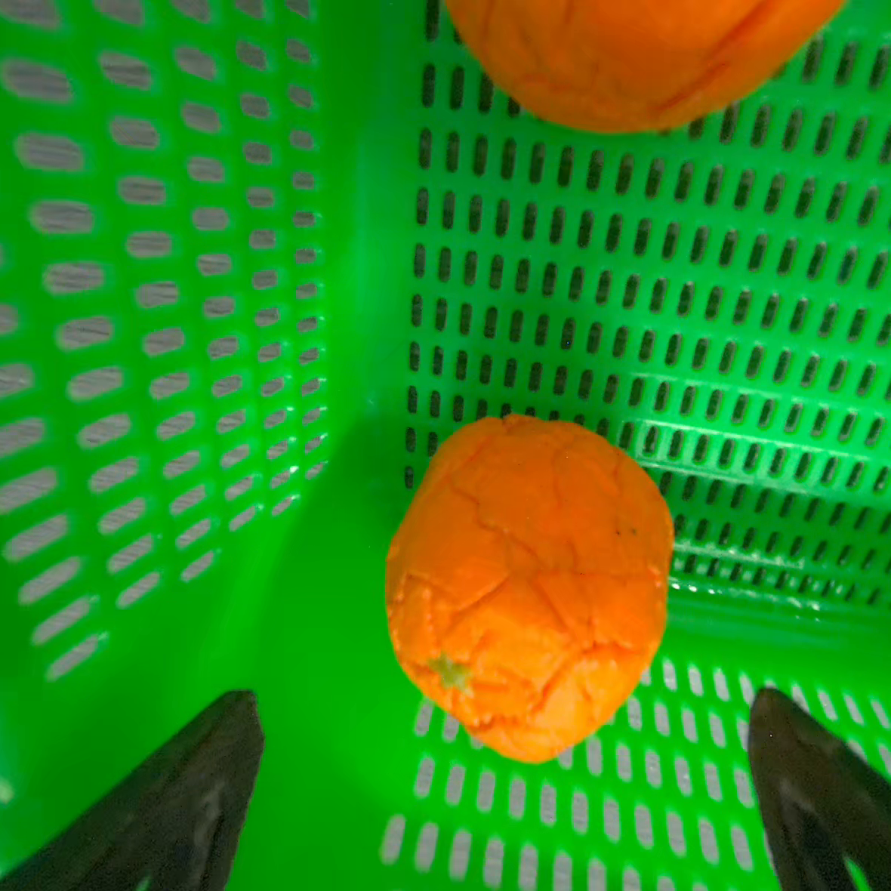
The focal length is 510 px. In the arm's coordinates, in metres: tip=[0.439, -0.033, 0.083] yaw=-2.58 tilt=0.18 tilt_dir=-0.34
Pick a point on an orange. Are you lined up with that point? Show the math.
Orange: pixel (530, 555)
Spot straight below the gripper: (490, 722)
Gap right in the image ≈ 0.007 m
Gap up in the image ≈ 0.031 m
Image right, in the arm's axes = (cos(yaw), sin(yaw)) = (cos(-2.58), sin(-2.58)) = (-0.846, -0.533)
Image up, in the arm's axes = (-sin(yaw), cos(yaw)) = (0.533, -0.846)
Move = gap right * image right + gap up * image up = 0.007 * (-0.846, -0.533) + 0.031 * (0.533, -0.846) = (0.011, -0.030) m
New position = tip + move = (0.439, -0.033) + (0.011, -0.030) = (0.450, -0.063) m
Length of the move = sqrt(0.011^2 + (-0.030)^2) = 0.032 m
Lined up (within 0.02 m)? 0.032 >= 0.02, so no
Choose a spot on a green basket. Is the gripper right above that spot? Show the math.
Green basket: pixel (162, 256)
Spot straight below the gripper: (490, 722)
Gap right in the image ≈ -0.052 m
Gap up in the image ≈ 0.077 m
Image right, in the arm's axes = (cos(yaw), sin(yaw)) = (cos(-2.58), sin(-2.58)) = (-0.846, -0.533)
Image up, in the arm's axes = (-sin(yaw), cos(yaw)) = (0.533, -0.846)
Move = gap right * image right + gap up * image up = -0.052 * (-0.846, -0.533) + 0.077 * (0.533, -0.846) = (0.085, -0.037) m
New position = tip + move = (0.439, -0.033) + (0.085, -0.037) = (0.524, -0.070) m
Length of the move = sqrt(0.085^2 + (-0.037)^2) = 0.093 m
Lined up (within 0.02 m)? 0.093 >= 0.02, so no
